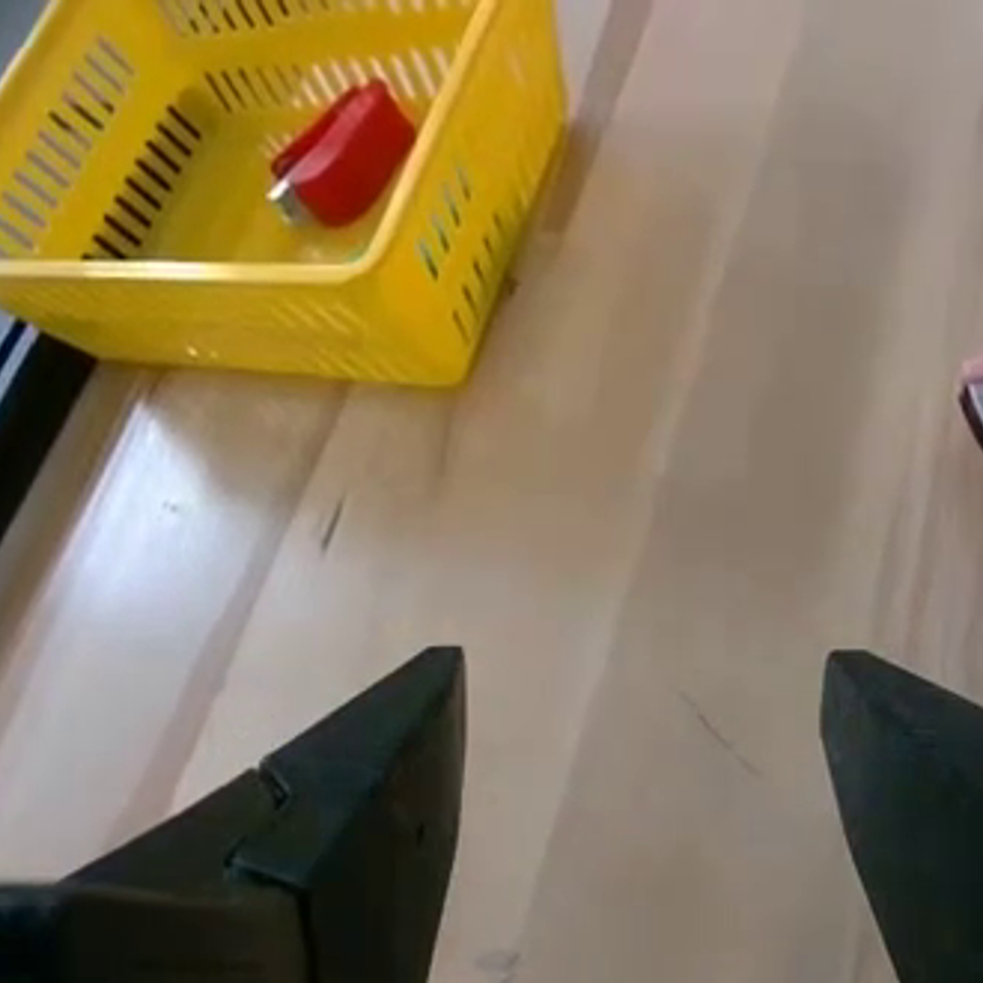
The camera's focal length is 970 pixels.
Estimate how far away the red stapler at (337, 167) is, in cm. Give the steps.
Physical span: about 4.4 cm
Opposite edges: (289, 216), (401, 105)
Apparent span = sqrt((401 - 289)^2 + (216 - 105)^2) = 158 px
Distance = focal length * physical span / apparent span = 970 * 4.4 / 158 = 27.0 cm
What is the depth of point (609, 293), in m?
0.229
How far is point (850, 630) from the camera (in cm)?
17.4
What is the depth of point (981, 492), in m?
0.176
